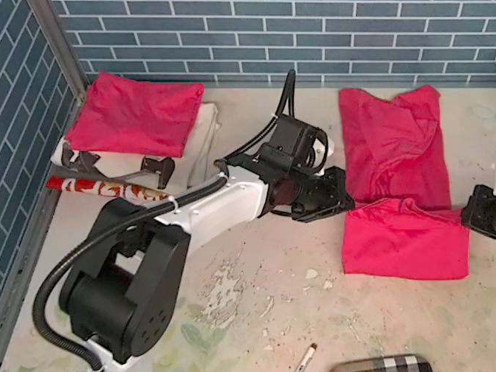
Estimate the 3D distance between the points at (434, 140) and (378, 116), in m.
0.127
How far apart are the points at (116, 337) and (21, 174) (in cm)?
66.4
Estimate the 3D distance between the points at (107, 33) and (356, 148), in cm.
58.3
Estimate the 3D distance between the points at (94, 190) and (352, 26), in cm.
60.9
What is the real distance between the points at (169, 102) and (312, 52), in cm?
32.5
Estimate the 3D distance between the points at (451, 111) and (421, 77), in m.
0.108
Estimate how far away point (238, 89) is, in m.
1.245
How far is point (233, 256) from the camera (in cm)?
96.7
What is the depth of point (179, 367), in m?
0.848
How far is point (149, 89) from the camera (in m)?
1.114
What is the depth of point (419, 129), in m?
1.132
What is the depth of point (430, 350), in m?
0.865
